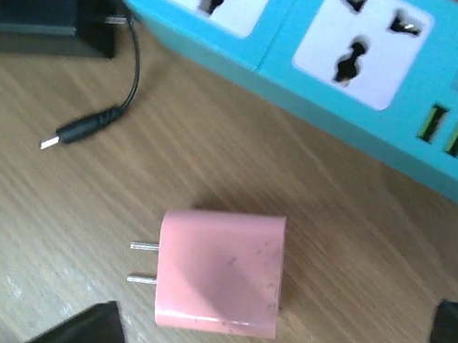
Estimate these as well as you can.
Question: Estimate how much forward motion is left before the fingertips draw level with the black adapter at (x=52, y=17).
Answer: 2.6 inches.

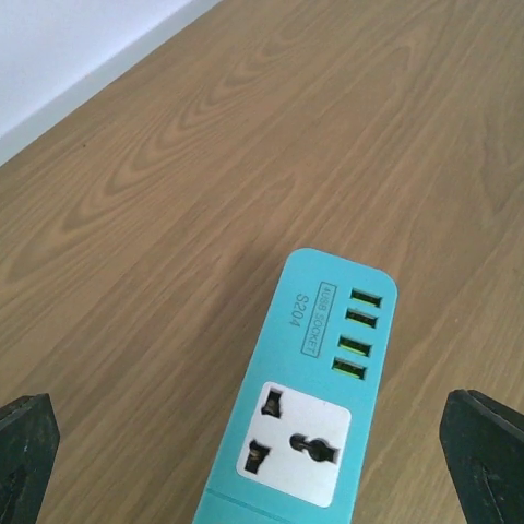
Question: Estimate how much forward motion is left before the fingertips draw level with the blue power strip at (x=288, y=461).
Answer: 1.3 inches.

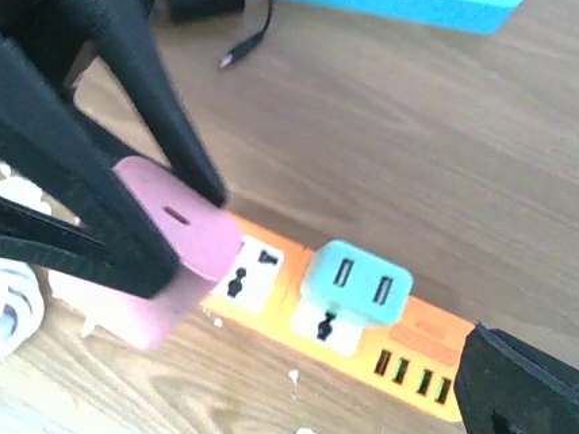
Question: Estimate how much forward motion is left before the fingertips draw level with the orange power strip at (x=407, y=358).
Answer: 4.8 inches.

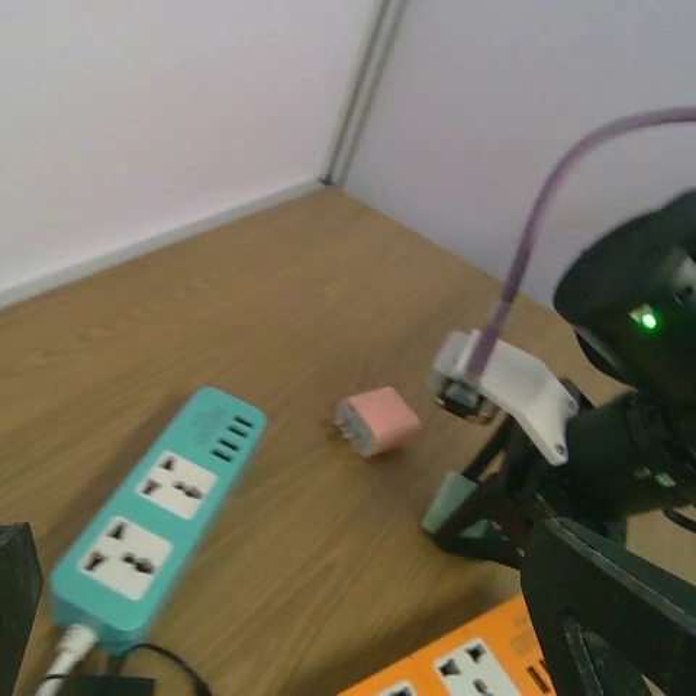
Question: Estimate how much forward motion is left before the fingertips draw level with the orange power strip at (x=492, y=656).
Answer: 4.6 inches.

